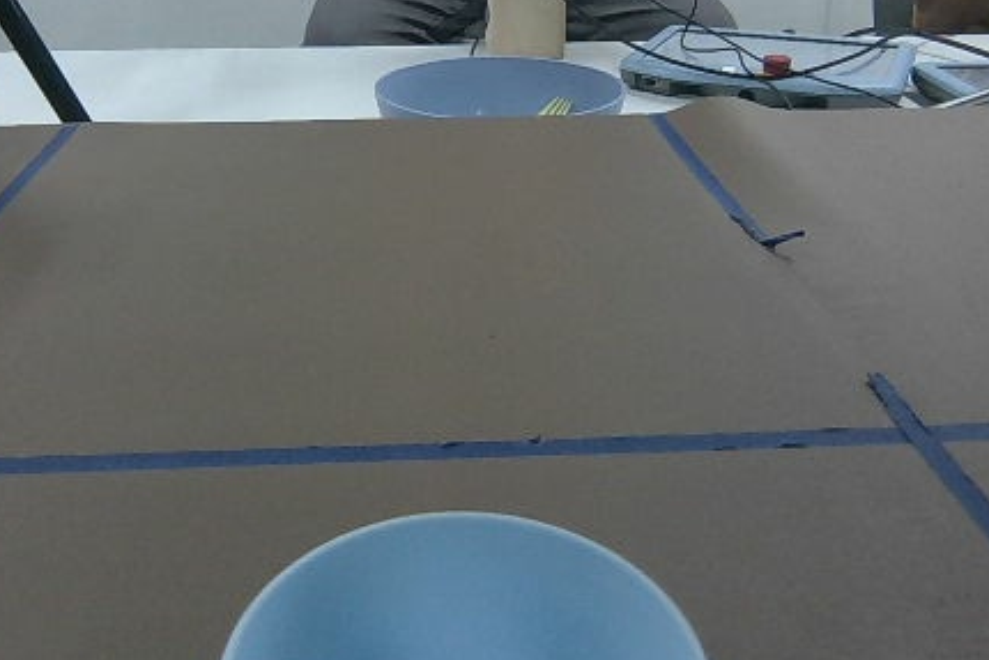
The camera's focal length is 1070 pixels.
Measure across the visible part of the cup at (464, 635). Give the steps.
True size ≈ 7.5 cm
Edges: (231, 635), (695, 635)
Size in the image = 695 − 231 = 464 px
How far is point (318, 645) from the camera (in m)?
0.19
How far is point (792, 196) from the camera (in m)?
0.60
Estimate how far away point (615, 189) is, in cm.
60.8
